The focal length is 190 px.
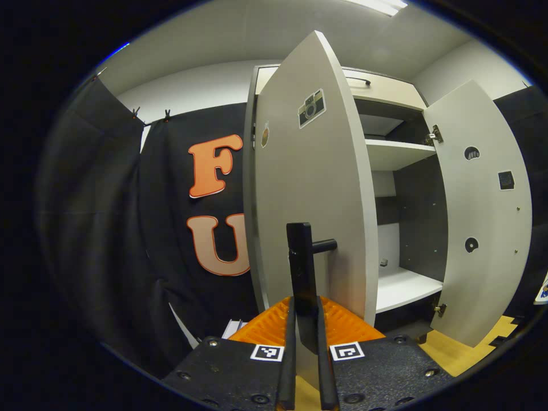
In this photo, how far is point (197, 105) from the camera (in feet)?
2.396

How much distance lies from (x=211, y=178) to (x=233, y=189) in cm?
10.1

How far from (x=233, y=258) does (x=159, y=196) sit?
434 millimetres

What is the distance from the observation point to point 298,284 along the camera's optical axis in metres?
0.107

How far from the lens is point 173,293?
0.660 meters

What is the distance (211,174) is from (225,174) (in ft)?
0.196

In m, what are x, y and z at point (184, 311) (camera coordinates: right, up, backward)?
(-0.462, -0.564, -0.660)

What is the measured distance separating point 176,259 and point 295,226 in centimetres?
74.1

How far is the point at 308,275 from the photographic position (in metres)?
0.100

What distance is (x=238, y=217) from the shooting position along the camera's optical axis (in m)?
0.637

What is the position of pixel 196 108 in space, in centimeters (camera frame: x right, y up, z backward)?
(-40.9, 53.8, -72.8)

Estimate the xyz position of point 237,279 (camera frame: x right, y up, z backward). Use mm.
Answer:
(-151, -319, -639)

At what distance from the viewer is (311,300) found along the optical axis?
0.315 feet

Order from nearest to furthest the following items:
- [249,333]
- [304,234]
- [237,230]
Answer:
[249,333], [304,234], [237,230]

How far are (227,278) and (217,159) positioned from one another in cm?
51.0

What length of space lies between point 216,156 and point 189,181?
0.506ft

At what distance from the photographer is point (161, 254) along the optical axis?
664mm

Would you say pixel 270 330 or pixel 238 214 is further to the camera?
pixel 238 214

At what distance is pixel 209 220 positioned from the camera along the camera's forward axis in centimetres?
64.2

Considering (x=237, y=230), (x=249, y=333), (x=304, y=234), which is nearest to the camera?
(x=249, y=333)

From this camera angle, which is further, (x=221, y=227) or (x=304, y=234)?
(x=221, y=227)

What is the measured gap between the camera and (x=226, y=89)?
72.3 cm

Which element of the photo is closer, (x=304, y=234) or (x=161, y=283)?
(x=304, y=234)
